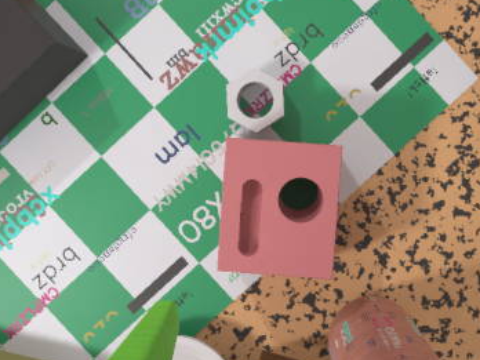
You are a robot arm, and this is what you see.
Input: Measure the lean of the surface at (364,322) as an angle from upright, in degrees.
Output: ~0 degrees.
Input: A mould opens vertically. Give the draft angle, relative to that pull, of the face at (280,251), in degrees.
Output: ~90 degrees.
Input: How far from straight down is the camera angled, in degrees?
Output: ~7 degrees.
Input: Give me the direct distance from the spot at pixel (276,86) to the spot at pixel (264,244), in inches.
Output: ~4 inches.
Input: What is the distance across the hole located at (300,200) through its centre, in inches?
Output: ~1 inch.
